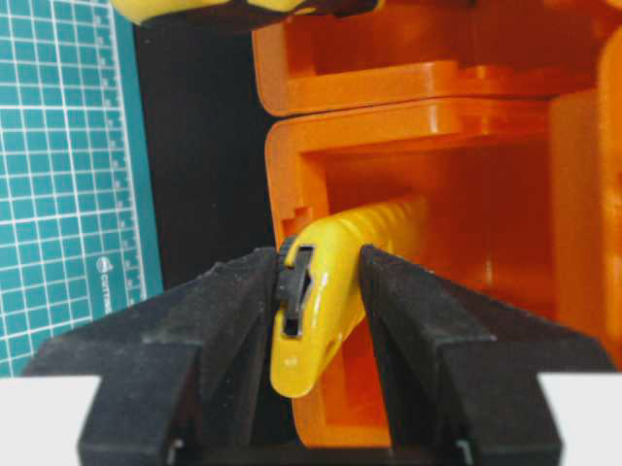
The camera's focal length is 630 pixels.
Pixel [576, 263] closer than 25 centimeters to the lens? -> Yep.
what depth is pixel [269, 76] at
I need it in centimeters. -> 18.8 centimeters.
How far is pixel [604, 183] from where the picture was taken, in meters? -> 0.126 meters.
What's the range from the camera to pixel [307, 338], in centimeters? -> 13.2 centimeters.
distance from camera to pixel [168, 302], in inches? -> 4.1 inches.
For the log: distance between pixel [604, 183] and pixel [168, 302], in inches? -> 3.5 inches.
